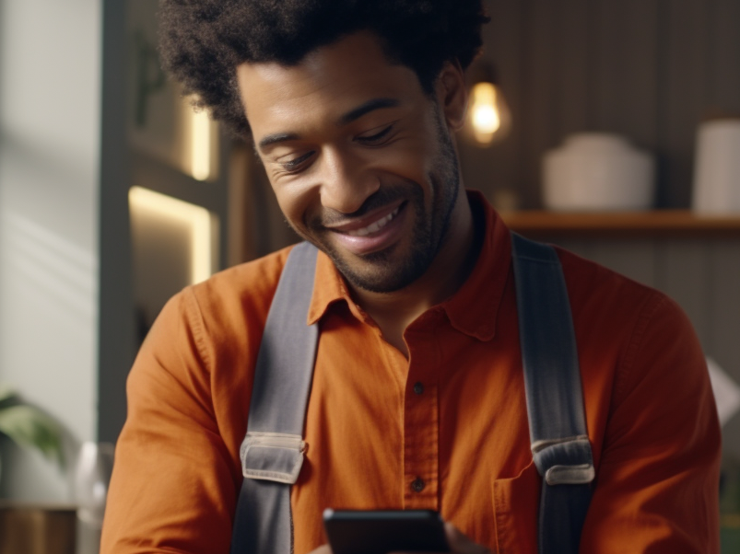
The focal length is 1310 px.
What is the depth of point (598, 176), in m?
3.96
